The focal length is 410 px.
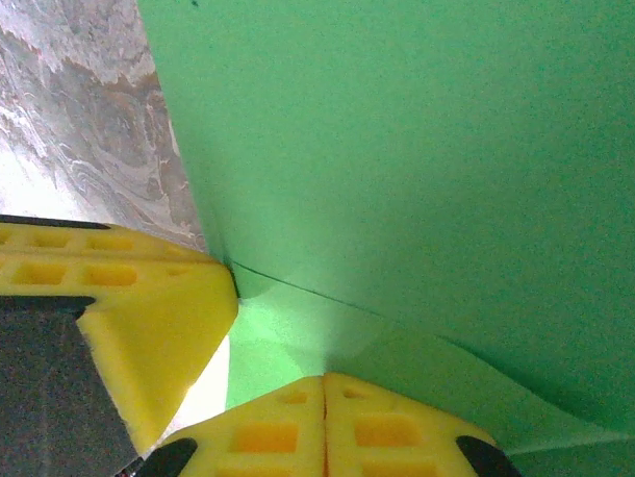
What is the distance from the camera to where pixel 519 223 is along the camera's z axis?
50mm

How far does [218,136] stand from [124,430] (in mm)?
62

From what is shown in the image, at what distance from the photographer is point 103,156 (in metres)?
0.135

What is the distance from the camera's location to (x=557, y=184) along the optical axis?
0.045 metres

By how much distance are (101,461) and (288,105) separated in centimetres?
7.7

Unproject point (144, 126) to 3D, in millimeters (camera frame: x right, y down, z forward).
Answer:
(-46, -29, 107)

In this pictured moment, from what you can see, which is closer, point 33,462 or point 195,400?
point 33,462

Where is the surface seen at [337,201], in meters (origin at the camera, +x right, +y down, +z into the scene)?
(0.003, -0.006, 0.070)

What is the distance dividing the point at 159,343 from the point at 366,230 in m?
0.048

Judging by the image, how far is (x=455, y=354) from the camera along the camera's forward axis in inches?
2.53

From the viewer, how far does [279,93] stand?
2.72 inches

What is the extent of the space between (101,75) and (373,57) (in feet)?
0.299

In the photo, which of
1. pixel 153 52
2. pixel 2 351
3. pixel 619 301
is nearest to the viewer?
pixel 619 301

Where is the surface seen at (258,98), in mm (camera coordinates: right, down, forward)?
(-11, -25, 73)

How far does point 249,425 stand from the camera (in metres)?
0.070

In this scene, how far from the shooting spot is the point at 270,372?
111mm

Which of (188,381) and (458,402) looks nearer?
(458,402)

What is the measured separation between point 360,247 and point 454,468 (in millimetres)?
36

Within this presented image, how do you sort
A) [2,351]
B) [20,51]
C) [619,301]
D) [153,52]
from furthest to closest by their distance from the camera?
[20,51]
[153,52]
[2,351]
[619,301]

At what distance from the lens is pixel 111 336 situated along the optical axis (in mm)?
72

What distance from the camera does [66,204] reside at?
18.9 cm

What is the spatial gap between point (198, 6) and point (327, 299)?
2.37 inches

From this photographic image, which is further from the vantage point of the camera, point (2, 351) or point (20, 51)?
point (20, 51)
